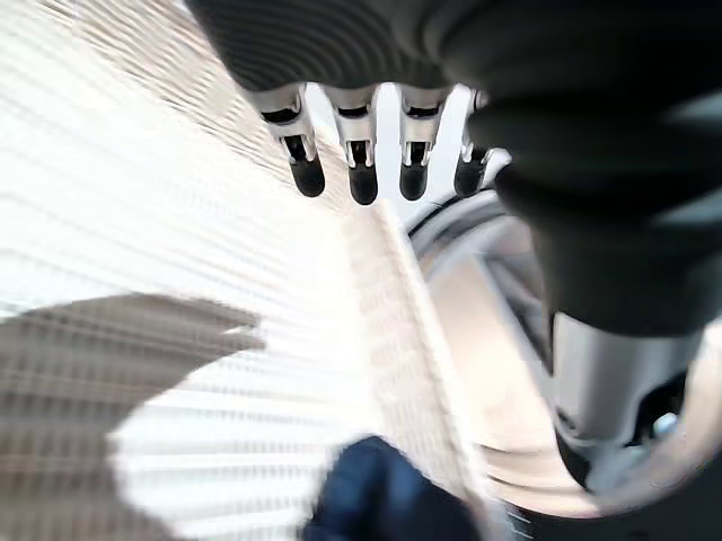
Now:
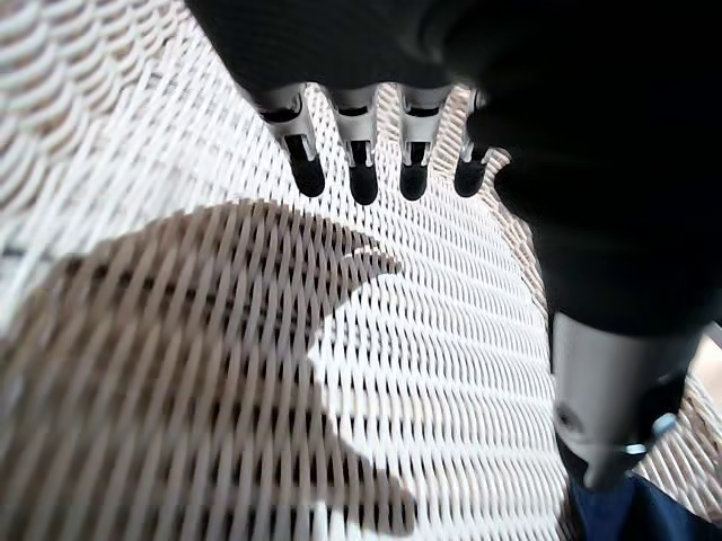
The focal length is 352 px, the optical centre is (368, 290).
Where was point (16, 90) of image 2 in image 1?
out of view
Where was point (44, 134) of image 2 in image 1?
out of view
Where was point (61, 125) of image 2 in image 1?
out of view
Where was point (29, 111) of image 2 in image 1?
out of view
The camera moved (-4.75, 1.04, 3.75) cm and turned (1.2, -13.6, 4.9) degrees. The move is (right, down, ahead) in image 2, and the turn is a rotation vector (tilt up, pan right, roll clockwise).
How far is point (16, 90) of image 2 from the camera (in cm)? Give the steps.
Match in image 1: out of view, so can't triangulate
Depth by eye ≈ 8.2 cm
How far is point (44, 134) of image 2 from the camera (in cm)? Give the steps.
Match in image 1: out of view, so can't triangulate
Depth by eye ≈ 9.4 cm
